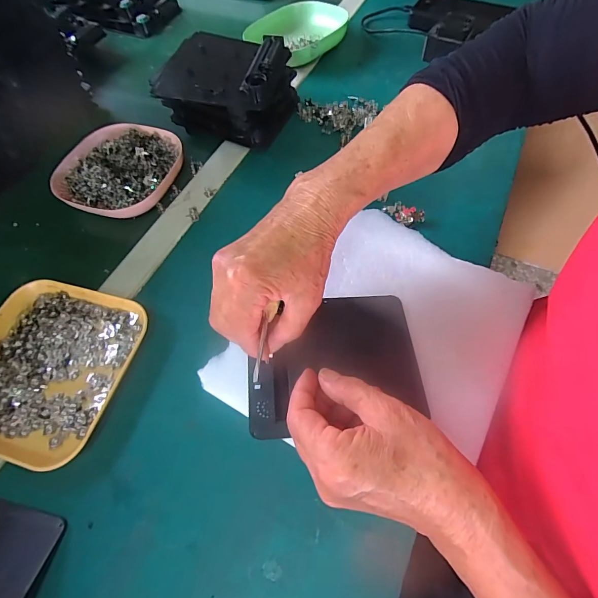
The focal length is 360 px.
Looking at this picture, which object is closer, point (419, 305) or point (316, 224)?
point (316, 224)

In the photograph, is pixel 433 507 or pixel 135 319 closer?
pixel 433 507

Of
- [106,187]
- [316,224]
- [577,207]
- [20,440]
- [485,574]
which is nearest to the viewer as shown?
[485,574]

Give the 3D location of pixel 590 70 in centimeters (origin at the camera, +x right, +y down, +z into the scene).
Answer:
(18.6, -14.6, 22.7)

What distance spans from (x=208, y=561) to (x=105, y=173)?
383mm

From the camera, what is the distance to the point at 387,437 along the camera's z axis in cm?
19.9

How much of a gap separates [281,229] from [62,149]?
16.44 inches

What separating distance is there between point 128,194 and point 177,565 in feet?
1.135

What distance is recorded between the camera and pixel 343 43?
0.530 m

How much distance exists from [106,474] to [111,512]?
2.6 cm

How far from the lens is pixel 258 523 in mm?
257

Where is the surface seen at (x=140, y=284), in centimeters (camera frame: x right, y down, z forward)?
(-15.5, -1.4, 35.6)

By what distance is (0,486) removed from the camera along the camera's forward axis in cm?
27.8

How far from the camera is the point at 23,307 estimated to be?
0.348m

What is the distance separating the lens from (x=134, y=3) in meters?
0.605

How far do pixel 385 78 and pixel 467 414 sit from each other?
0.454 metres

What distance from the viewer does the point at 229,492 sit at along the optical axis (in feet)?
0.881

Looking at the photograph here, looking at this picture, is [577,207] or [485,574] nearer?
[485,574]

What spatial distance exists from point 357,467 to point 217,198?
0.323 meters

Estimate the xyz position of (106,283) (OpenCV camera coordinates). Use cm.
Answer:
(-18.8, -1.5, 35.5)

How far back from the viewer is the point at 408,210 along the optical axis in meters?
0.373

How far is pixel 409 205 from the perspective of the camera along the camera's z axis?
0.374 metres

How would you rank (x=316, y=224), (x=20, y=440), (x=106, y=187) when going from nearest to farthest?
(x=316, y=224)
(x=20, y=440)
(x=106, y=187)
